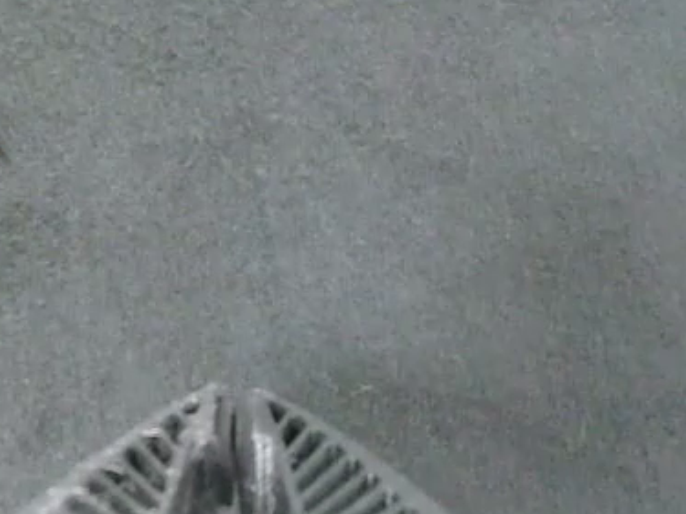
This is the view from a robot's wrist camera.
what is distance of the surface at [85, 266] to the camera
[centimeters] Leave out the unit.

17.1

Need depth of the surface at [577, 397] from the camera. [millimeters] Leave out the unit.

190

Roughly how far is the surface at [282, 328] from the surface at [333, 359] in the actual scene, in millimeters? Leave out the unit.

13

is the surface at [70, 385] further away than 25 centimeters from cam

nope

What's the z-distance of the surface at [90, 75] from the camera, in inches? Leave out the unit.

7.2

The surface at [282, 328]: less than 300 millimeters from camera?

yep

